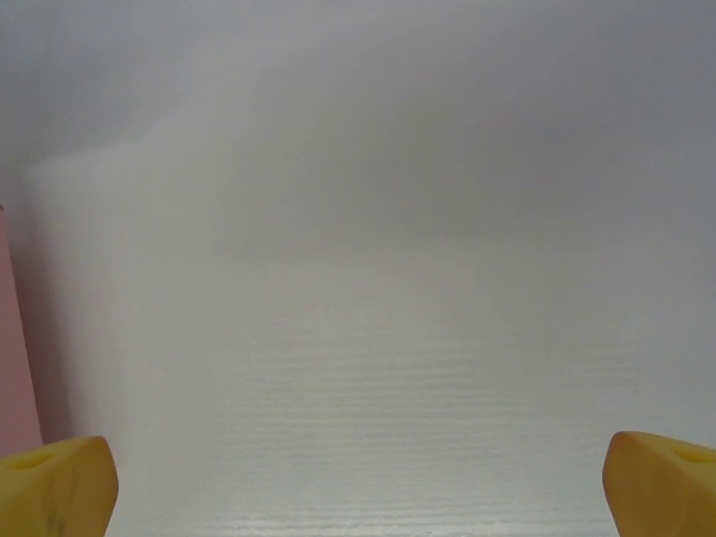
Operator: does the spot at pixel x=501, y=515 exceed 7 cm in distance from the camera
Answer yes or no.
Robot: Yes.
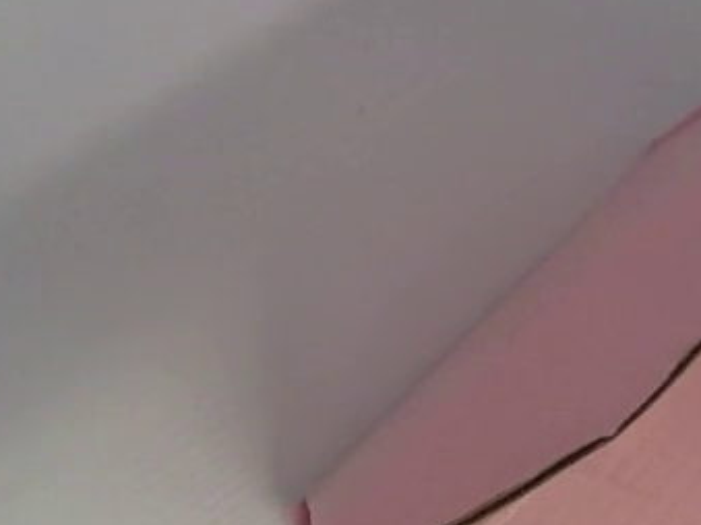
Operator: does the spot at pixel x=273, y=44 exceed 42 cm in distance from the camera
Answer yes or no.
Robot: No.
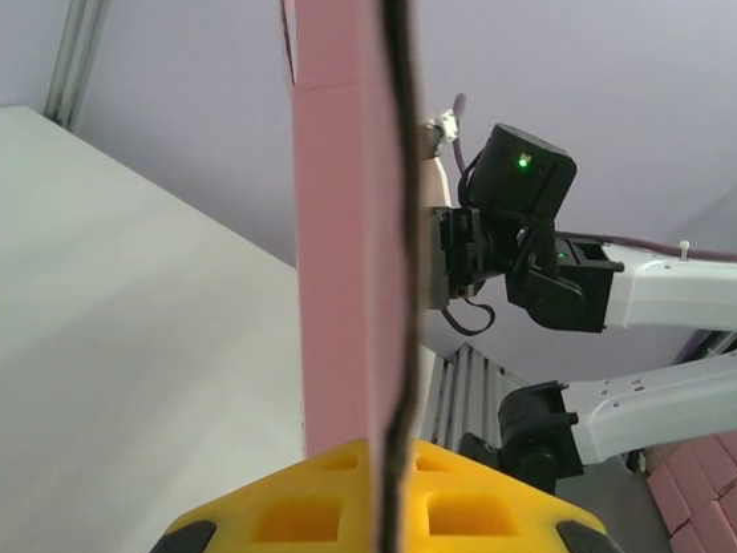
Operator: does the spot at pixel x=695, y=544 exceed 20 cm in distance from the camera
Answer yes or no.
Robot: Yes.
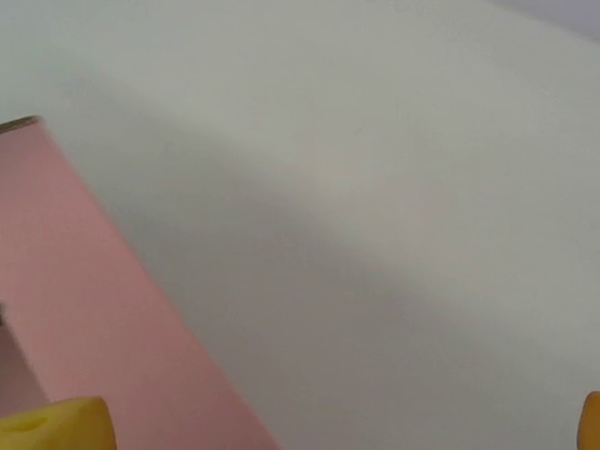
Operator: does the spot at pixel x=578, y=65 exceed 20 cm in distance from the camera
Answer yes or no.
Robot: Yes.
